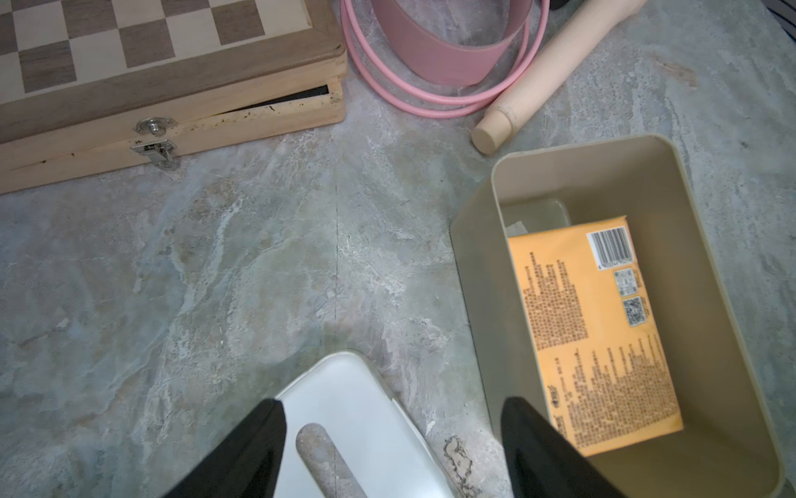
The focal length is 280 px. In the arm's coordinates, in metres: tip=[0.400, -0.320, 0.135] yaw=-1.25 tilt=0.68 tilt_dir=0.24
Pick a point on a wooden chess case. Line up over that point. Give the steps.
Wooden chess case: at (261, 89)
Going straight down, the gripper lands at: (382, 359)
Offset right in the picture ≈ -0.090 m
Offset up in the picture ≈ 0.180 m
Picture right, in the arm's axes = (cos(yaw), sin(yaw)) = (cos(-1.25), sin(-1.25)) = (0.315, -0.949)
Picture up, in the arm's axes = (-sin(yaw), cos(yaw)) = (0.949, 0.315)
Move = offset right × picture right + offset up × picture up = -0.090 × (0.315, -0.949) + 0.180 × (0.949, 0.315) = (0.142, 0.142) m
New position = tip + move = (0.400, -0.320) + (0.142, 0.142) = (0.542, -0.178) m
Distance to move = √(0.142² + 0.142²) = 0.201 m
Lined up already (within 0.02 m)? 0.201 ≥ 0.02, so no
